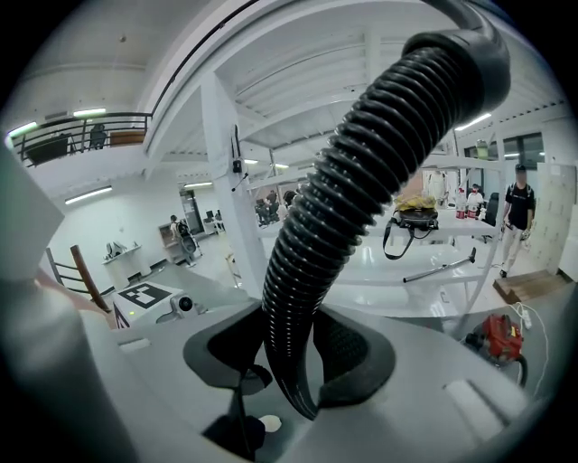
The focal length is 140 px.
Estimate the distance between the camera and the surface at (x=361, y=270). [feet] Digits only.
3.4
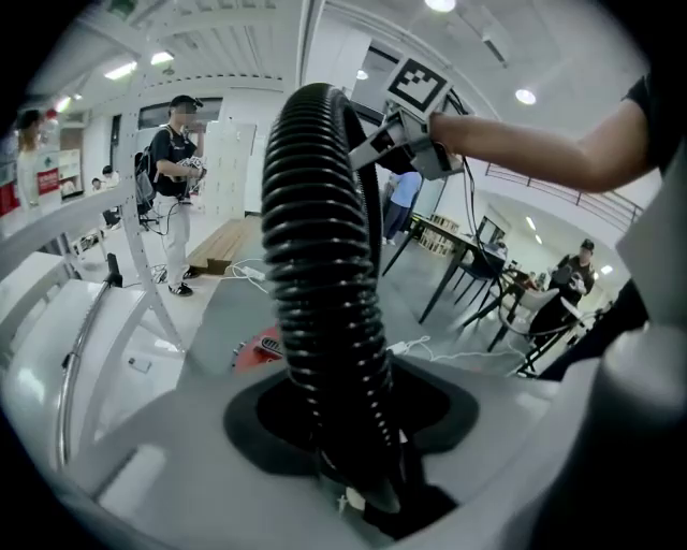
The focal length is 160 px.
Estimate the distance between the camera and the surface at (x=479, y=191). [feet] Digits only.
14.4
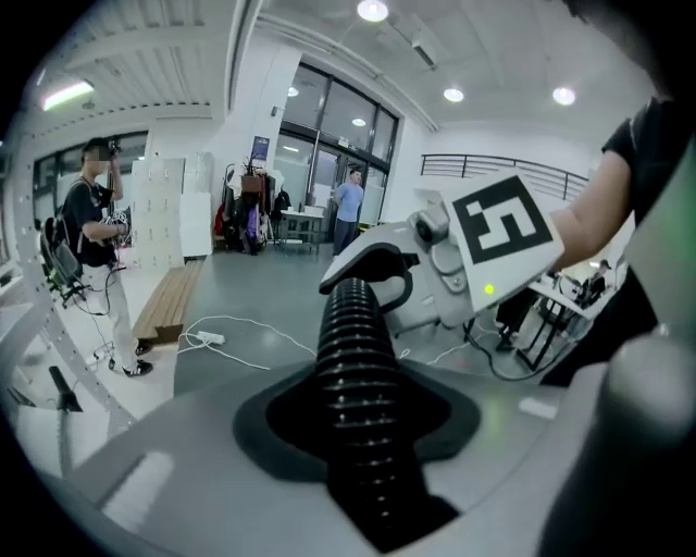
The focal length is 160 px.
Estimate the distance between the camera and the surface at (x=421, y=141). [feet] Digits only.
15.3
